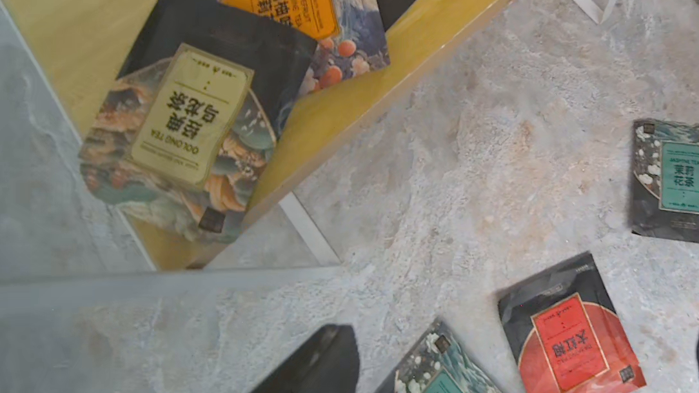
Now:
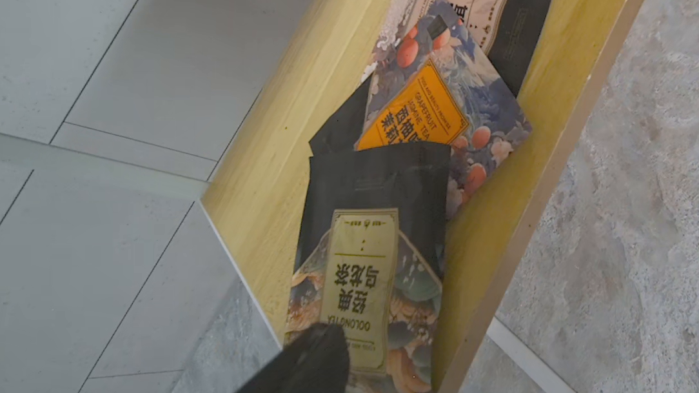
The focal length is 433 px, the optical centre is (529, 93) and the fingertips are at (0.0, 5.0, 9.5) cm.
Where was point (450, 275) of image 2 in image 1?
[285, 138]
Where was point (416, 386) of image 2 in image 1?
[231, 205]
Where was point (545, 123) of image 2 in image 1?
[400, 62]
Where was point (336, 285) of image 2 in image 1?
[168, 107]
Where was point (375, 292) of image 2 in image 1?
[211, 127]
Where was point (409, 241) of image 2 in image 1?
[257, 100]
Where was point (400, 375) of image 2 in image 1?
[218, 194]
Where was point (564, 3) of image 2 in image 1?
out of view
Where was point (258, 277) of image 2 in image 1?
[58, 63]
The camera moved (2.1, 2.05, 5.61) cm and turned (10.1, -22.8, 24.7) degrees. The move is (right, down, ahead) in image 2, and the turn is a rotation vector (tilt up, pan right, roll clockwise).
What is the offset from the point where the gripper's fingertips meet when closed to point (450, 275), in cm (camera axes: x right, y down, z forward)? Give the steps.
Match in image 1: (285, 138)
Lens distortion: small
Corrected for the turn = (285, 138) rotated by (-10.1, 22.8, -24.7) degrees = (521, 264)
Parallax in x = 521 − 450 = 71 px
Pixels from centre = 521 − 529 = -8 px
Depth = (focal length × move right − pixels from centre × move ahead) / parallax = (433 × 2.1 − (-8) × 5.61) / 71 = (909.3 − (-44.88)) / 71 = 954.18 / 71 = 13.4 cm
Right of the camera ≈ -2.4 cm
Down from the camera ≈ 5.3 cm
Offset = (right, down, depth) − fingertips = (-2.4, 5.3, 13.4) − (0.0, 5.0, 9.5) = (-2.4, 0.3, 3.9) cm
Between the fingers? no
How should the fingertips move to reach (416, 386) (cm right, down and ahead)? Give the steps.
Match in image 1: (231, 205)
Lens distortion: small
Corrected for the turn = (231, 205) rotated by (-10.1, 22.8, -24.7) degrees = (502, 341)
Parallax in x = 502 − 416 = 86 px
Pixels from centre = 502 − 529 = -27 px
Depth = (focal length × move right − pixels from centre × move ahead) / parallax = (433 × 2.1 − (-27) × 5.61) / 86 = (909.3 − (-151.47)) / 86 = 1060.77 / 86 = 12.3 cm
Right of the camera ≈ -3.2 cm
Down from the camera ≈ 7.8 cm
Offset = (right, down, depth) − fingertips = (-3.2, 7.8, 12.3) − (0.0, 5.0, 9.5) = (-3.2, 2.8, 2.8) cm
Between the fingers? no
